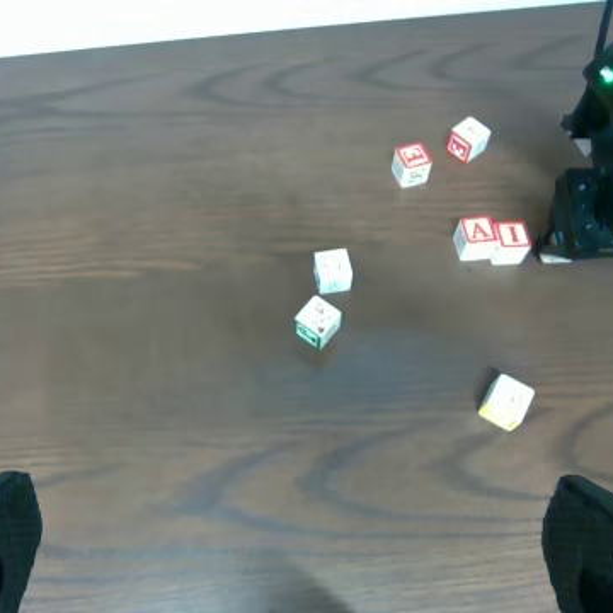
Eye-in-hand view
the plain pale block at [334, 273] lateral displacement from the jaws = 4.3 centimetres to the right
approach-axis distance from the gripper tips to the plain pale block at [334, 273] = 39.6 centimetres
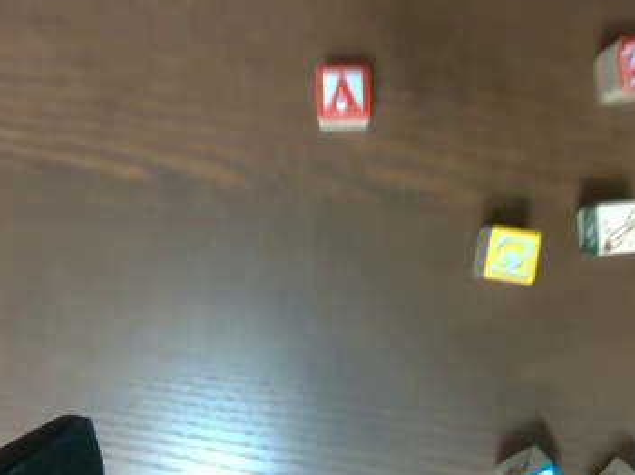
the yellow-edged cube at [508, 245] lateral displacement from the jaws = 8.3 centimetres to the right
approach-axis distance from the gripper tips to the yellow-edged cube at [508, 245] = 23.5 centimetres
